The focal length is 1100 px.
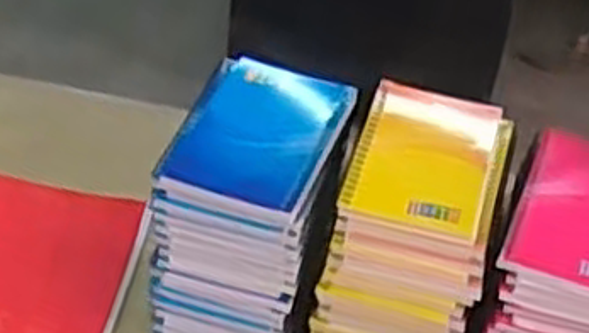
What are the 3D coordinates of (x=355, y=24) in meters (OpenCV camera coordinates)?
(0.144, -0.335, 2.654)

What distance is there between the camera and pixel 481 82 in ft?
8.88

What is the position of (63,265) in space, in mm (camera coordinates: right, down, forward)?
(-182, 78, 863)

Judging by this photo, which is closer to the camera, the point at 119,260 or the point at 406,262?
the point at 406,262

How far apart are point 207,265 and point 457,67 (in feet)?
6.72

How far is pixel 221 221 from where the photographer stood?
687 millimetres

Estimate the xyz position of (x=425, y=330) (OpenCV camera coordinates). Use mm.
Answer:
(84, 105, 708)

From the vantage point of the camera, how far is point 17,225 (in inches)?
35.12

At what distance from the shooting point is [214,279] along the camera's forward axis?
2.388 ft

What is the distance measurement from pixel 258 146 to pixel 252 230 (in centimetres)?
5.3

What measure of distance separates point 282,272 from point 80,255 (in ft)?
0.78

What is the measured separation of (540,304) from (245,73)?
250 millimetres

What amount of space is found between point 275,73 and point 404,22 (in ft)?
6.39

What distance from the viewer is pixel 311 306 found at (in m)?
0.74

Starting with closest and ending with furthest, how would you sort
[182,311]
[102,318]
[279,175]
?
1. [279,175]
2. [182,311]
3. [102,318]

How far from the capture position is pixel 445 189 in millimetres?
678

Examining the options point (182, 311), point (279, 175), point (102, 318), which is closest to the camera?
point (279, 175)

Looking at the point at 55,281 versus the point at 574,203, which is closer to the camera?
the point at 574,203

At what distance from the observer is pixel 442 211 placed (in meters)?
0.67

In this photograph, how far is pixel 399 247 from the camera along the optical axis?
26.67 inches

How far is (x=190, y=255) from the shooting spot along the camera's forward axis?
0.72 m

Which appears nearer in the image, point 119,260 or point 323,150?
point 323,150

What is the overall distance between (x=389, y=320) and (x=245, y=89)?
0.18 metres
